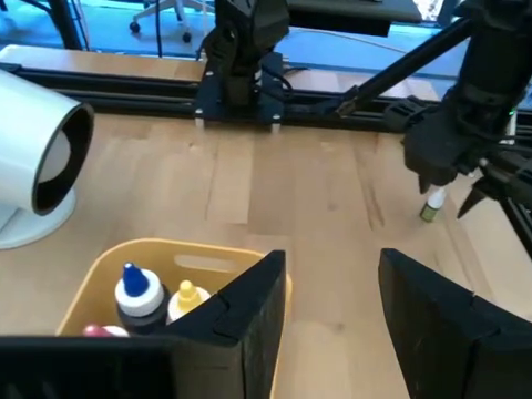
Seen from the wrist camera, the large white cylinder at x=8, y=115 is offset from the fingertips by 23.4 centimetres to the left.
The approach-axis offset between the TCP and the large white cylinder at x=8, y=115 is 17.7 centimetres.
